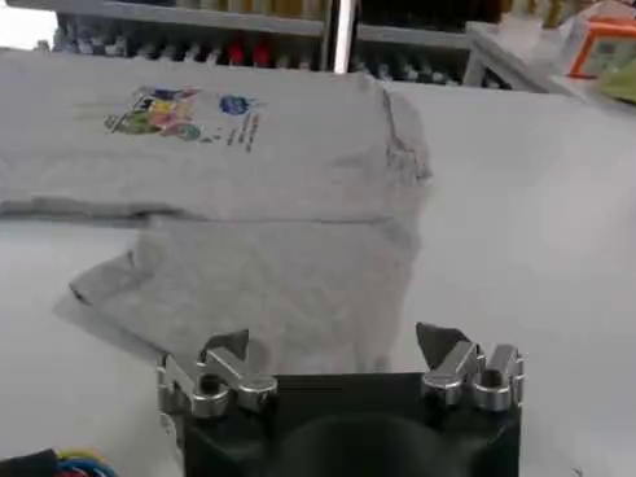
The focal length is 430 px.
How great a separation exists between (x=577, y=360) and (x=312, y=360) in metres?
0.156

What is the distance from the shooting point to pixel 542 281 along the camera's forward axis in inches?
11.80

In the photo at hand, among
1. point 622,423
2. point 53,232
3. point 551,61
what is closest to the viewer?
point 622,423

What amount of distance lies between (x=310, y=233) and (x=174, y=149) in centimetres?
17.2

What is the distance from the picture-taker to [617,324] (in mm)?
272

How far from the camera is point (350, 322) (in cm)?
25.2

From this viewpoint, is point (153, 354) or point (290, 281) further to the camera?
point (290, 281)

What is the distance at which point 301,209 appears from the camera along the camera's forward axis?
0.342 metres

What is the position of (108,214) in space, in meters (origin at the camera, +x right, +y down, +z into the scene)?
(-0.154, -0.017, 0.317)

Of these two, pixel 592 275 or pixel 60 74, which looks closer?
pixel 592 275

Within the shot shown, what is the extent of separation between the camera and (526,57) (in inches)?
34.24

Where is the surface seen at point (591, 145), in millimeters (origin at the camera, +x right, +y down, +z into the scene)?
(333, -113, 514)

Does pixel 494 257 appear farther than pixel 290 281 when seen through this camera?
Yes

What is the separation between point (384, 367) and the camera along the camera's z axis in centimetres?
22.9

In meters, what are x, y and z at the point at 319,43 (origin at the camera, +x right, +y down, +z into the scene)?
(0.005, -0.664, 1.471)

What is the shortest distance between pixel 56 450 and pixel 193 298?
99 mm

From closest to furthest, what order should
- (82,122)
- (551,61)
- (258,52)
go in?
(82,122)
(551,61)
(258,52)

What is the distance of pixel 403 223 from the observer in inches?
13.36

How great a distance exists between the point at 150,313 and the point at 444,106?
47.8 centimetres

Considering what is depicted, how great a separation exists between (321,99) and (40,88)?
0.325 m

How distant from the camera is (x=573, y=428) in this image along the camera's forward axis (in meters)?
0.210

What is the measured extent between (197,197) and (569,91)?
66.7 cm

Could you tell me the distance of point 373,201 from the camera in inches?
14.23
